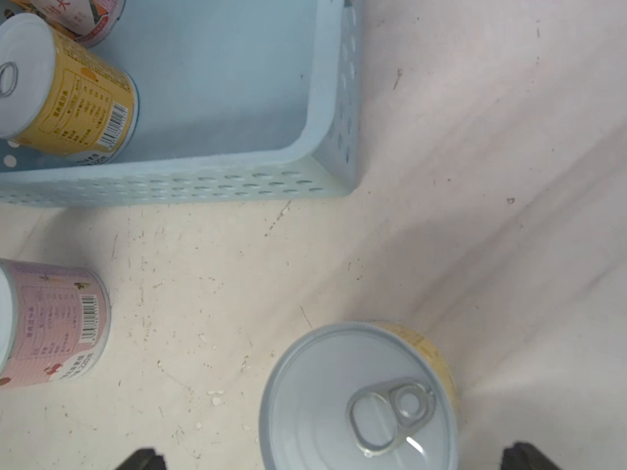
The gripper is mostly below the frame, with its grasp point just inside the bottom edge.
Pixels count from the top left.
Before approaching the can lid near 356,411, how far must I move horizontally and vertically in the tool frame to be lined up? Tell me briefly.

Move 0.009 metres right and 0.027 metres down.

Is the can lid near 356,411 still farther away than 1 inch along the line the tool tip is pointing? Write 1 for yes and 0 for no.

1

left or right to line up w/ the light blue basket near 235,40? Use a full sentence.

In this image, the light blue basket near 235,40 sits on the gripper's left.

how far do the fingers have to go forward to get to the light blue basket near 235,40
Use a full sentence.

Looking down the gripper's axis, the fingertips are behind the light blue basket near 235,40 by 0.232 metres.

